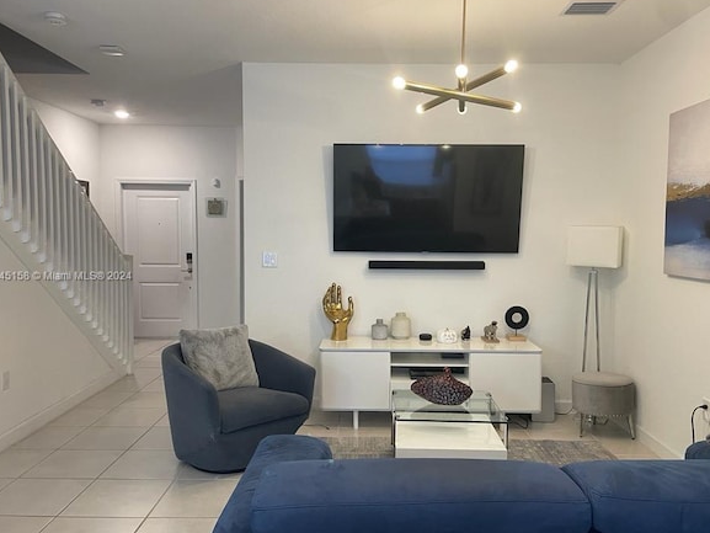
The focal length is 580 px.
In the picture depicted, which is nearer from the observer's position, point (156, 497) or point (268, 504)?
point (268, 504)

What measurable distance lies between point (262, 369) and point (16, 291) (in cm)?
178

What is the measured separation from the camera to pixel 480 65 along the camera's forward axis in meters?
4.60

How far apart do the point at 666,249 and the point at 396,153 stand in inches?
79.0

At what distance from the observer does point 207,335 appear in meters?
3.82

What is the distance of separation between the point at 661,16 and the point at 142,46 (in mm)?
3441

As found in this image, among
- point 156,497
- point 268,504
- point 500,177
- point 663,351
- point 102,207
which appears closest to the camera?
point 268,504

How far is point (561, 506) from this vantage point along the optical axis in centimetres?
152

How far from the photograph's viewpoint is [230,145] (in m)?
7.55

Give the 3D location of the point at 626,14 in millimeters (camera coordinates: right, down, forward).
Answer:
(1631, -1512, 3505)

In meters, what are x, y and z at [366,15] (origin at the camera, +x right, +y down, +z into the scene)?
(0.07, -1.52, 3.56)

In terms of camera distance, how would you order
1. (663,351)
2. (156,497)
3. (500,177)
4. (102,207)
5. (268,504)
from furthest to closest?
(102,207) → (500,177) → (663,351) → (156,497) → (268,504)

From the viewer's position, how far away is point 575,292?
15.2ft

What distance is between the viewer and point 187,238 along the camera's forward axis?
25.1 feet

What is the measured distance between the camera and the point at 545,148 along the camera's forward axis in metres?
4.59

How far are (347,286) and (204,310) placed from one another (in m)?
3.59

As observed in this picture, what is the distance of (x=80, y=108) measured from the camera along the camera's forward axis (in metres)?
6.51

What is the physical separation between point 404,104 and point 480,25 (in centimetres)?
101

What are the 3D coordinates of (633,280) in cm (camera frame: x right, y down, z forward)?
(203, 10, 422)

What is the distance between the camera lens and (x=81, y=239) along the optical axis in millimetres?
4898

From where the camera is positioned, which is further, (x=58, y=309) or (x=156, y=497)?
(x=58, y=309)

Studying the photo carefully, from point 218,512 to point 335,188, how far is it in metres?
2.50
